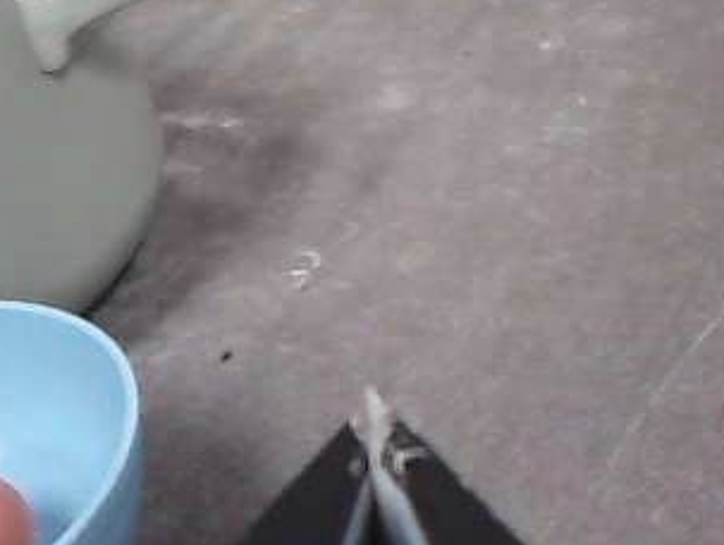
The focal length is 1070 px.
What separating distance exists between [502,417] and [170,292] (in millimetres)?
136

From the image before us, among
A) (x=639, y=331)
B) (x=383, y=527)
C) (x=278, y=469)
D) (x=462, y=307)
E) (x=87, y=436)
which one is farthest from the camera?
(x=462, y=307)

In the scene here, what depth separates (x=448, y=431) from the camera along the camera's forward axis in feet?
1.01

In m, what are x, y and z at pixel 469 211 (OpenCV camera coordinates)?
(0.040, -0.023, 0.403)

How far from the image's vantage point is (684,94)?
45.8 centimetres

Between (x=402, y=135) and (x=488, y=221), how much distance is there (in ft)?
0.27

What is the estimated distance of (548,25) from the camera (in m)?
0.54

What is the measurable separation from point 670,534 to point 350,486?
7.17 inches

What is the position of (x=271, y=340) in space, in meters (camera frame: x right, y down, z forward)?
(-0.030, 0.022, 0.354)

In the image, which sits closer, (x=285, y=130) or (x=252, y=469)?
(x=252, y=469)

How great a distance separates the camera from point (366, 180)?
1.417 ft

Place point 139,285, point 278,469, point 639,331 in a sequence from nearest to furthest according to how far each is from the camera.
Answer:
point 278,469 → point 639,331 → point 139,285

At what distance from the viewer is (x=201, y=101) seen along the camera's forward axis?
51.5cm

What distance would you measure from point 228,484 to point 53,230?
94mm

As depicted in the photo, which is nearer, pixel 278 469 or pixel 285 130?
pixel 278 469

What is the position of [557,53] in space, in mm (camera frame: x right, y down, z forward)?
(93, -104, 509)

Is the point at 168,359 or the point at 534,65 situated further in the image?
the point at 534,65

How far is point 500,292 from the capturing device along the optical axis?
359mm

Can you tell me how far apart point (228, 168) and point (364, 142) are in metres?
0.06

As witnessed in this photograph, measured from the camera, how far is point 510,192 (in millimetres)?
411

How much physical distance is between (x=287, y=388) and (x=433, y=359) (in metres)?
0.05

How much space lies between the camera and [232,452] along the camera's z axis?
1.026 ft

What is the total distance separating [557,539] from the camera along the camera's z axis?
0.893 ft
